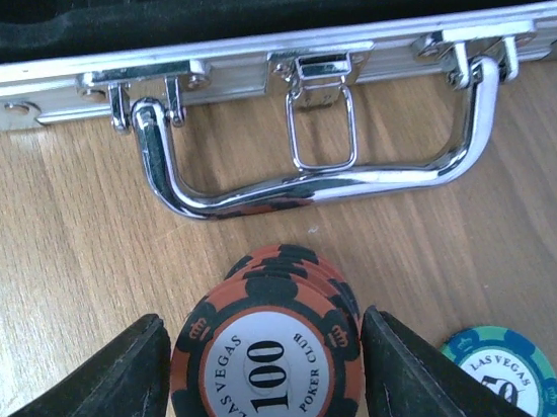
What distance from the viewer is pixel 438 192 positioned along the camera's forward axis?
134mm

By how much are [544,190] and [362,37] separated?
85 millimetres

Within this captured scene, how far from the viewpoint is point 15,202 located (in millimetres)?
122

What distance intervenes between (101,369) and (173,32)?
0.079 meters

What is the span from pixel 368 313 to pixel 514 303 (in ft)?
0.231

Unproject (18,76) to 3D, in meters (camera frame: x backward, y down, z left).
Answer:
(-0.096, -0.034, 0.066)

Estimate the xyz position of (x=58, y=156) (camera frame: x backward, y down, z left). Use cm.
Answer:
(-12.6, -1.7, 7.2)

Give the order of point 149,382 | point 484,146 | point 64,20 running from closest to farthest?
point 149,382 → point 64,20 → point 484,146

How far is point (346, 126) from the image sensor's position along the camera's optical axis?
13.5 cm

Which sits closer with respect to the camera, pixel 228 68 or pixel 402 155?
pixel 228 68

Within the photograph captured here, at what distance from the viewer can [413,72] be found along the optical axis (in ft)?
0.439

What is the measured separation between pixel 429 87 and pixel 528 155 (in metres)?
0.041

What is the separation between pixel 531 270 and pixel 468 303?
0.024 metres

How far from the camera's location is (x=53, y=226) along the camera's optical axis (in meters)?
0.122

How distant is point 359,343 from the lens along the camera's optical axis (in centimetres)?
7.4

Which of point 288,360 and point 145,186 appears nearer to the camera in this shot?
point 288,360

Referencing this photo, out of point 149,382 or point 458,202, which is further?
point 458,202

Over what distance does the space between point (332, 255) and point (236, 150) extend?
0.152ft

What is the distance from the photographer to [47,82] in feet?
0.329

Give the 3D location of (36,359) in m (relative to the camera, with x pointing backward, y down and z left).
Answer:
(-0.116, 0.045, 0.072)

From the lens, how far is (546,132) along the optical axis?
0.140 m

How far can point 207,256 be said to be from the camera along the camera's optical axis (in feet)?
0.409

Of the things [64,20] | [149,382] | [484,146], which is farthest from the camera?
[484,146]
